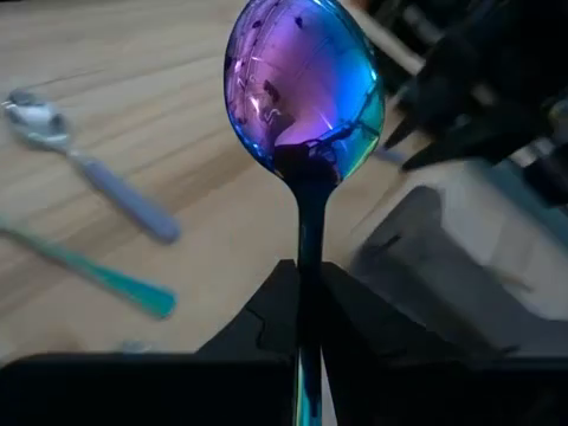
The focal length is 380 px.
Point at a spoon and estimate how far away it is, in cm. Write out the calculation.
Position in the image: (36, 118)
Endpoints: (9, 94), (165, 241)
Span in the image = sqrt((165 - 9)^2 + (241 - 94)^2) = 214 px
Real span: about 16.0 cm
Depth = focal length * real span / span in the image = 380 * 16.0 / 214 = 28.4 cm
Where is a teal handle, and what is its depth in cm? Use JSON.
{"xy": [149, 296], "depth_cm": 26.0}
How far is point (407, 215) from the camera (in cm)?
33.1
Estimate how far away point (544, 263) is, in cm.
48.4
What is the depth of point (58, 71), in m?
0.342
